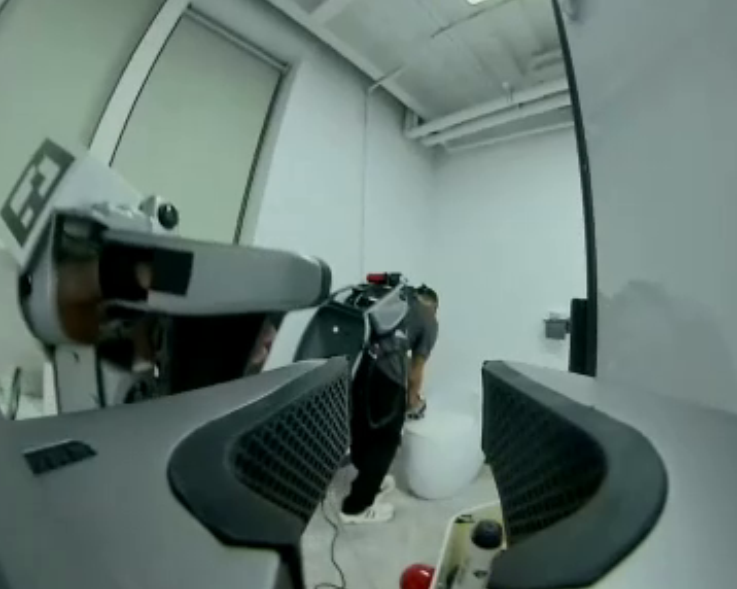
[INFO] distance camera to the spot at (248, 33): 1.48 m
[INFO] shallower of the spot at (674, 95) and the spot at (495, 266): The spot at (674, 95)
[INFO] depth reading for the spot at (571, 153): 1.83 m
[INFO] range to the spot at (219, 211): 1.66 m
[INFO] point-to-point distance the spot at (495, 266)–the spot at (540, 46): 1.65 m
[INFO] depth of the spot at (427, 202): 2.59 m
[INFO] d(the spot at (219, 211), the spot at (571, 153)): 2.42 m
